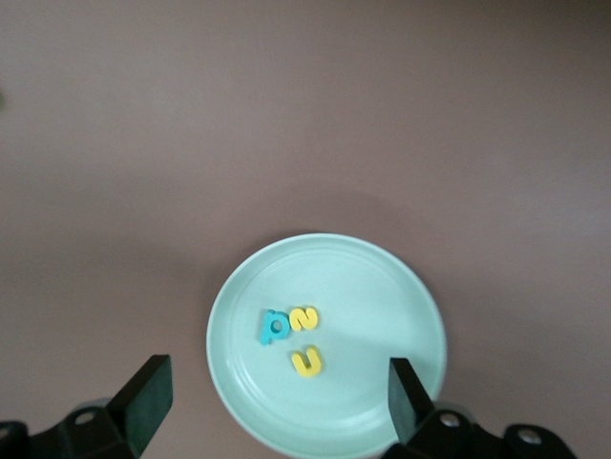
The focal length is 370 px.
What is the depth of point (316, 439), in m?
0.334
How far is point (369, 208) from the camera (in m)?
0.324
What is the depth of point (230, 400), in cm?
33.1
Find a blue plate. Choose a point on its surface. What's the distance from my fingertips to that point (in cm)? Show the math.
Where the fingertips would meet: pixel (283, 365), depth ≈ 16.4 cm
Blue plate: pixel (378, 315), depth ≈ 32.6 cm
Forward = object depth - fingertip depth = 32.6 - 16.4 = 16.2 cm
Right of the fingertips ≈ 7.3 cm
Down from the fingertips ≈ 1.4 cm
Total distance = sqrt(forward^2 + right^2 + down^2) = sqrt(16.2^2 + 7.3^2 + 1.4^2) = 17.8 cm
